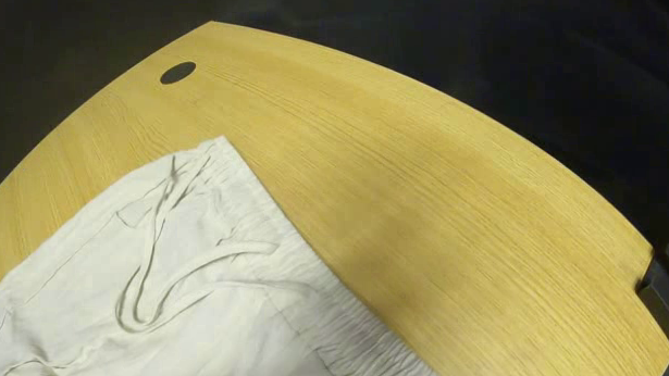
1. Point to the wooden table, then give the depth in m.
x=456, y=232, 0.225m
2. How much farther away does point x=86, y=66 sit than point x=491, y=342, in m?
0.247m
